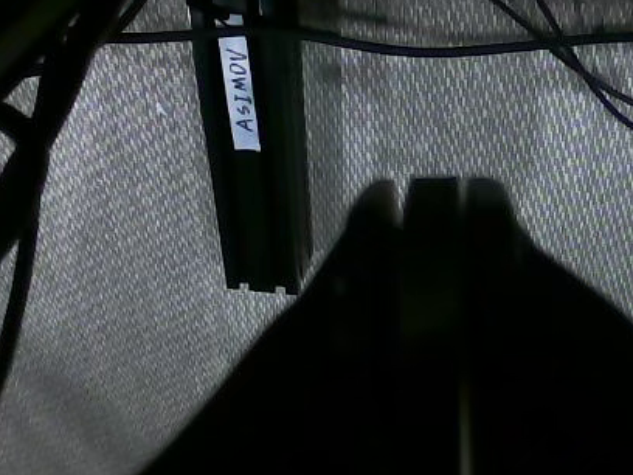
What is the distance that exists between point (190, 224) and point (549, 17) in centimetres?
32.9

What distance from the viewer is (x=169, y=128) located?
0.673 meters

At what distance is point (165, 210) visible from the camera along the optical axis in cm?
72.1

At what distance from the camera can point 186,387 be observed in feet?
2.747

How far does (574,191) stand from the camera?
63.0 cm

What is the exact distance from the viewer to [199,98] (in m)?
0.653

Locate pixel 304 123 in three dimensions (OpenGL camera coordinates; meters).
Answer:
(-0.005, 0.084, -0.651)

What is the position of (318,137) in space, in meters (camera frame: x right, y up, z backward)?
(0.005, 0.074, -0.653)

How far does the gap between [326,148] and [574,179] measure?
18.8cm

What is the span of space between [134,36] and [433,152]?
0.220 meters

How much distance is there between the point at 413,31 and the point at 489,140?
9.7 centimetres

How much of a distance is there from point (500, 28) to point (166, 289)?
36.6 cm

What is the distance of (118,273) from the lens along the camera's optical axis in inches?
30.28

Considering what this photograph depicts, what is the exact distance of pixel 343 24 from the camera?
60.1 cm

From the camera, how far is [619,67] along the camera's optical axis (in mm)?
570

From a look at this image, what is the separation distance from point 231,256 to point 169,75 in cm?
15.9

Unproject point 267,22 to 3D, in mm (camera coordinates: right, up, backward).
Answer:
(-29, 143, -601)

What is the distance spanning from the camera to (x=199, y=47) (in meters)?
0.620
